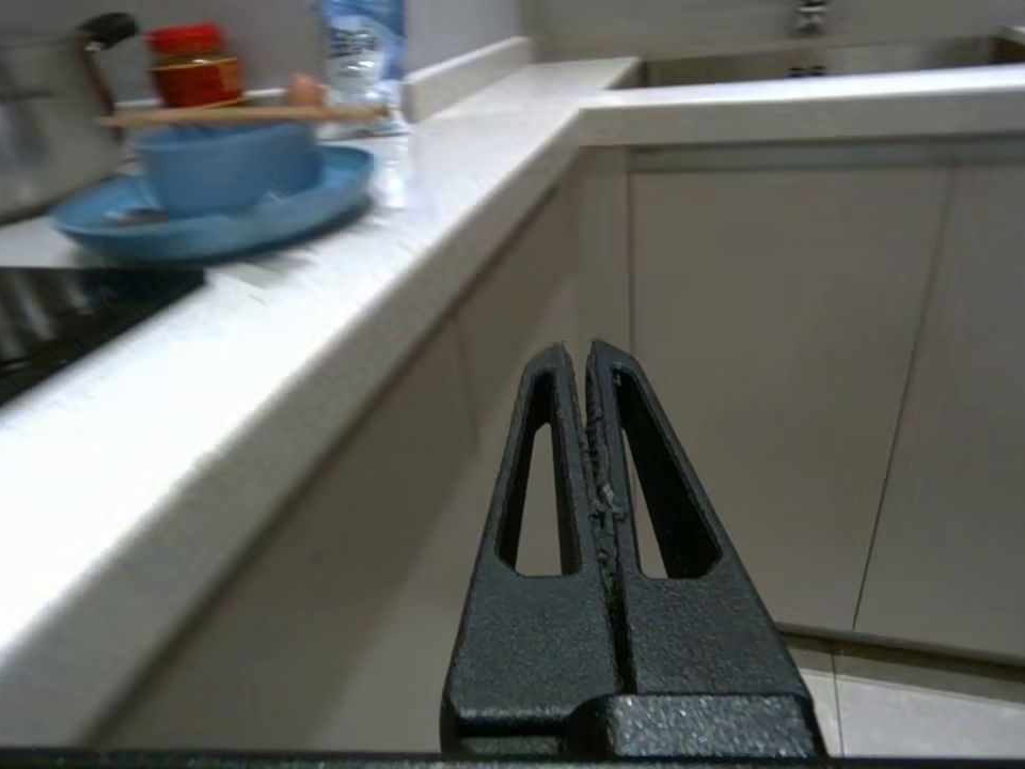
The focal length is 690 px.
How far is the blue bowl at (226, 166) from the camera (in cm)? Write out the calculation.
Physical size: about 10.1 cm
Edges: (144, 175), (320, 156)
Size in pixels = sqrt((320 - 144)^2 + (175 - 156)^2) = 177 px
Distance from the camera = focal length * physical size / size in pixels = 690 * 10.1 / 177 = 39.4 cm
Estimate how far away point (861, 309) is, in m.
0.758
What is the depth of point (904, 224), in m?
0.698
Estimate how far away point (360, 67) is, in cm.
68.9
